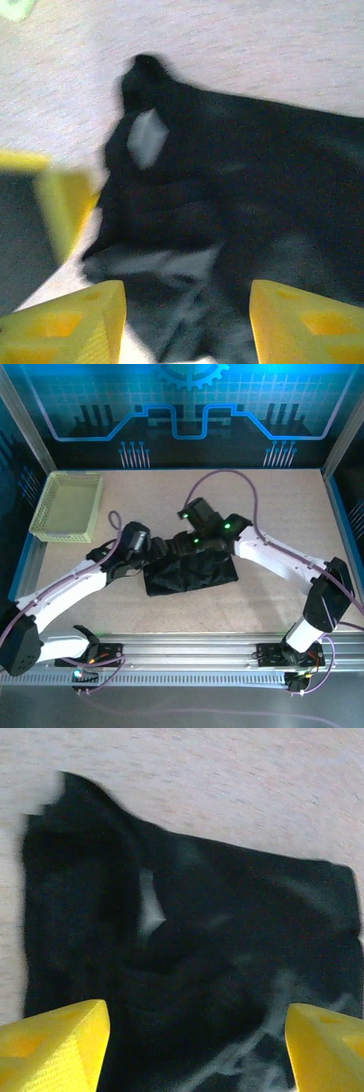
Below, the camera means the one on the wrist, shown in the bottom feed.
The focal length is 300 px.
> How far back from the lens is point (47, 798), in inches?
Maybe 7.8 in.
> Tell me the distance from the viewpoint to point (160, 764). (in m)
It's 0.238 m away.
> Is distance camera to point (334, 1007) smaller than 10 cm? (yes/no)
No.
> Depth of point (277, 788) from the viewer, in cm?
It's about 29.6 cm away.
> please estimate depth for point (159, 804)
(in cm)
Somewhere near 23.5 cm.
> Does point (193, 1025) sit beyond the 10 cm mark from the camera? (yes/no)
Yes.
